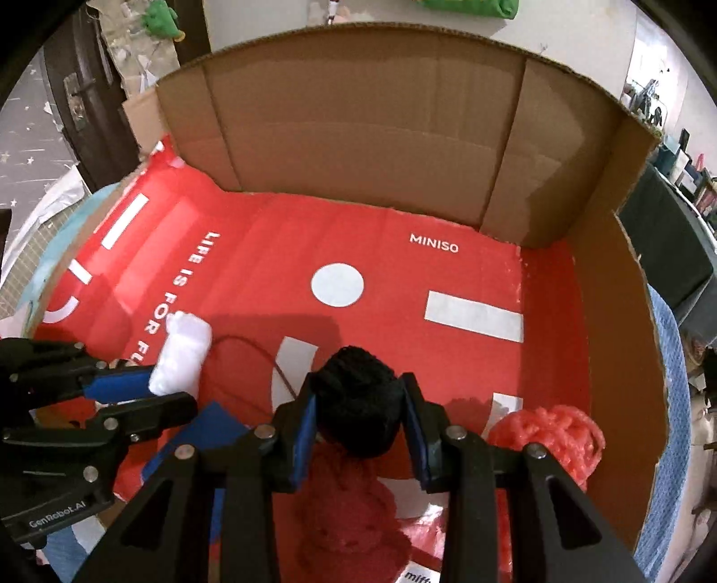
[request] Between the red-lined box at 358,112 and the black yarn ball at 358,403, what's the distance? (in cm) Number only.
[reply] 16.2
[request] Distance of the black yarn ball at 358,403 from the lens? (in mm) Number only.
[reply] 95
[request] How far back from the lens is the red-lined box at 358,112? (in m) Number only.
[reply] 0.138
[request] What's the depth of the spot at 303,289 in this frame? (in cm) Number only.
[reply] 16.4
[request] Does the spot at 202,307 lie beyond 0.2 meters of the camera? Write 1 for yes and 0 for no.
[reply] 0
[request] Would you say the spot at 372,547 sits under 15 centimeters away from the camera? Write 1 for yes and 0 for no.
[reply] 1
